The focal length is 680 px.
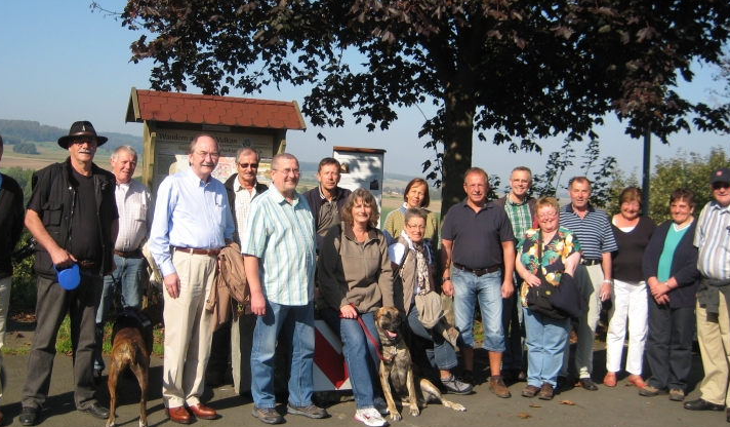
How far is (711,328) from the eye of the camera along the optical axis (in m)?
6.20

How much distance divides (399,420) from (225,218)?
6.94 feet

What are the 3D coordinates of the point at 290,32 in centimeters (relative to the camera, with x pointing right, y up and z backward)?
(-90, 220, -818)

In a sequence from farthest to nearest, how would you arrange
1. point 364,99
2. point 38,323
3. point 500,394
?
point 364,99 → point 500,394 → point 38,323

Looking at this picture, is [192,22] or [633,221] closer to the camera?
[633,221]

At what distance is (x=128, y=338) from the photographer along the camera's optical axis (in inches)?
193

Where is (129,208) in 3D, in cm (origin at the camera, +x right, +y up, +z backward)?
(-202, 4, -576)

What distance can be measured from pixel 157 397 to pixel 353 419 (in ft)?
5.42

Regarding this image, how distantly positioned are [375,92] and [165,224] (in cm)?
660

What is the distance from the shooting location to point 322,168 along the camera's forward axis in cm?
637

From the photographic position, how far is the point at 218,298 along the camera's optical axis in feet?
16.8

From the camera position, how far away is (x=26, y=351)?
21.6ft

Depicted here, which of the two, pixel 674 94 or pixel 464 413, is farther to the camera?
pixel 674 94

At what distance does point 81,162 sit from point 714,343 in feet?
18.4

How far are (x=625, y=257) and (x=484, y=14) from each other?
301 centimetres

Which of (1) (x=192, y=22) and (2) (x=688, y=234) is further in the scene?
(1) (x=192, y=22)

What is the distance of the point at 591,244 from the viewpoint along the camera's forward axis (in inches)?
268

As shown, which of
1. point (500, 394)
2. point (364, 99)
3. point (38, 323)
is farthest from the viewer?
point (364, 99)

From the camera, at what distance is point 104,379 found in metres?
5.96

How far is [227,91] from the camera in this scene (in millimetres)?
10878

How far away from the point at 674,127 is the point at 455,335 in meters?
5.00

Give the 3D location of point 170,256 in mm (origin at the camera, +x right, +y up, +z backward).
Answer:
(-1423, -311, -4932)

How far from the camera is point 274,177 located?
206 inches
